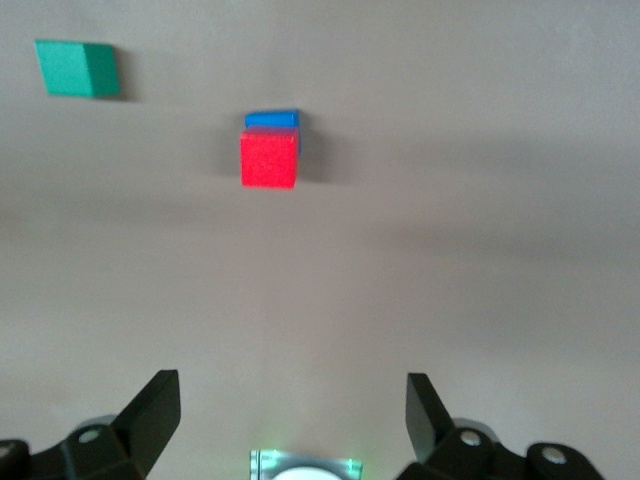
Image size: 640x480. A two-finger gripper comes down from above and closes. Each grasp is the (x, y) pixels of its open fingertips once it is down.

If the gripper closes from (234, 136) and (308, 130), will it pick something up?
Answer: Yes

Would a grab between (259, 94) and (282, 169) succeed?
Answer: No

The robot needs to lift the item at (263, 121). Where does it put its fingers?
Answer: [[236, 150], [308, 146]]

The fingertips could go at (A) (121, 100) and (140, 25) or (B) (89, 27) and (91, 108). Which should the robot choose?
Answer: B

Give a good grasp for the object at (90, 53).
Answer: [[73, 21], [90, 111]]

